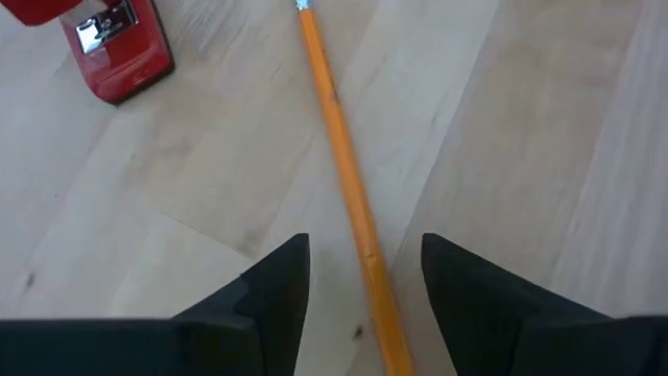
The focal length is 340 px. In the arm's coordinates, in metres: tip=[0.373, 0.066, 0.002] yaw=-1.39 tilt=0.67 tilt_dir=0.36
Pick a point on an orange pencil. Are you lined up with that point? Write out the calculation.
Orange pencil: at (350, 198)
Spot straight below the gripper: (368, 251)
Gap right in the image ≈ -0.006 m
Gap up in the image ≈ 0.018 m
Image right, in the arm's axes = (cos(yaw), sin(yaw)) = (cos(-1.39), sin(-1.39)) = (0.180, -0.984)
Image up, in the arm's axes = (-sin(yaw), cos(yaw)) = (0.984, 0.180)
Move = gap right × image right + gap up × image up = -0.006 × (0.180, -0.984) + 0.018 × (0.984, 0.180) = (0.017, 0.009) m
New position = tip + move = (0.373, 0.066) + (0.017, 0.009) = (0.390, 0.075) m
Distance to move = √(0.017² + 0.009²) = 0.019 m
Lined up (within 0.02 m)? 0.019 < 0.02, so yes
